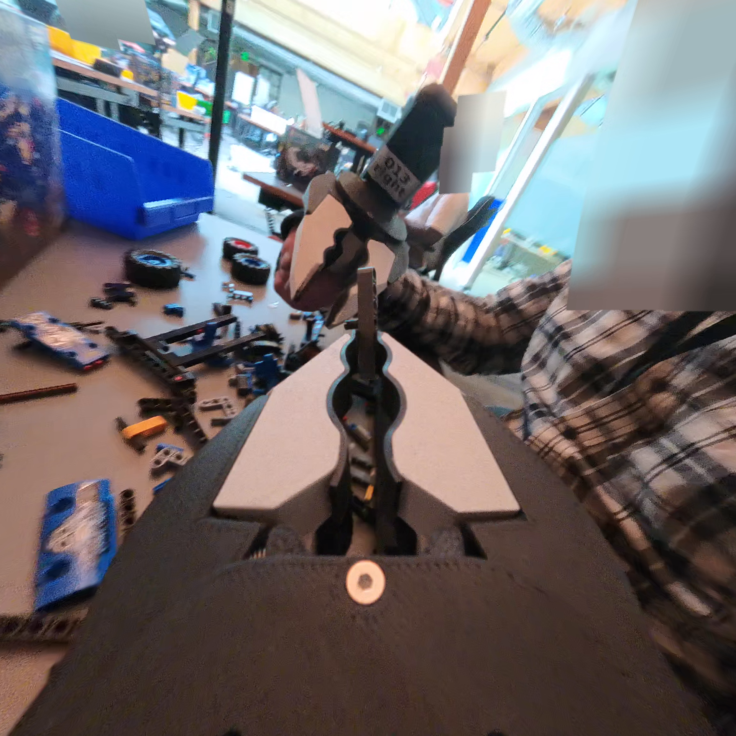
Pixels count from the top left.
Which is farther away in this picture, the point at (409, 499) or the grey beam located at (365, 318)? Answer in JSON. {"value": "grey beam located at (365, 318)"}
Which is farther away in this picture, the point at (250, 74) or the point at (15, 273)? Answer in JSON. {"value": "point at (250, 74)"}
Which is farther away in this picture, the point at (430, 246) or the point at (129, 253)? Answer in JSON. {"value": "point at (430, 246)"}
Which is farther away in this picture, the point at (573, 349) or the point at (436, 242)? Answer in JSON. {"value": "point at (436, 242)"}
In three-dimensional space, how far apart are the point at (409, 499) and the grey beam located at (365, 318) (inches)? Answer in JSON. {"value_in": 3.8}
